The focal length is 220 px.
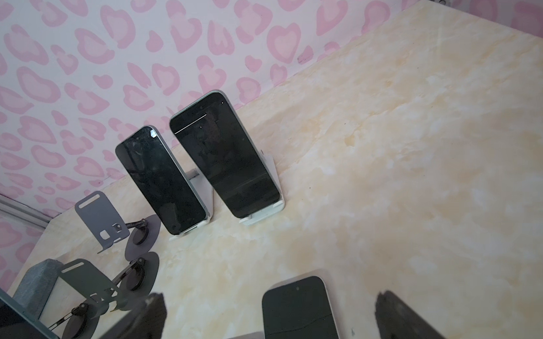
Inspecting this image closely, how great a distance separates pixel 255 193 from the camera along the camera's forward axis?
0.921 ft

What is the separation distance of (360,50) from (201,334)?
0.499m

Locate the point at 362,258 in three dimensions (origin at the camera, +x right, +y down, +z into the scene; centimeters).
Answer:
(9.1, 8.4, 21.8)

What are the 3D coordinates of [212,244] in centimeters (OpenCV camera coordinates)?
(-8.7, 10.3, 31.6)

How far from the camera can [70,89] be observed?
1.584 feet

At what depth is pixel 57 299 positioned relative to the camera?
0.412m

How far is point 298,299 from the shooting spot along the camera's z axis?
0.212 m

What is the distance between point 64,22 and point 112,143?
257mm

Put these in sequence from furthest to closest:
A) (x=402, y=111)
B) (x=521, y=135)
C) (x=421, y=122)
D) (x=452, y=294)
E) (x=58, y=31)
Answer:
(x=58, y=31), (x=402, y=111), (x=421, y=122), (x=521, y=135), (x=452, y=294)

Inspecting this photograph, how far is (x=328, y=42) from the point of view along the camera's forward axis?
19.47 inches

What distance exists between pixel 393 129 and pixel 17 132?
0.806 metres

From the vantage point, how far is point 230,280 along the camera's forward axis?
10.63 inches

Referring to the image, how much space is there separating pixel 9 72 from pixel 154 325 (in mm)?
653

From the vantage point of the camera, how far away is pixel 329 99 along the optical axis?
1.276 feet

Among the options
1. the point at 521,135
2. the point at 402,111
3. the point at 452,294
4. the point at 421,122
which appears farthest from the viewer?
the point at 402,111

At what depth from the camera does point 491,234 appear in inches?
7.33

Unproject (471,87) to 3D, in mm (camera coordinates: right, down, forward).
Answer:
(244, -93, 278)

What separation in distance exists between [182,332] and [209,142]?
0.708 ft

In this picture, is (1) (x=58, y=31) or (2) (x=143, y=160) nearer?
(2) (x=143, y=160)

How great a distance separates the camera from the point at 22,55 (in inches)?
17.05

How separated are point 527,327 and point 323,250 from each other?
150 millimetres

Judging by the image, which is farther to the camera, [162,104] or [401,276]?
[162,104]

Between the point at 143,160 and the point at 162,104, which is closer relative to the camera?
the point at 143,160
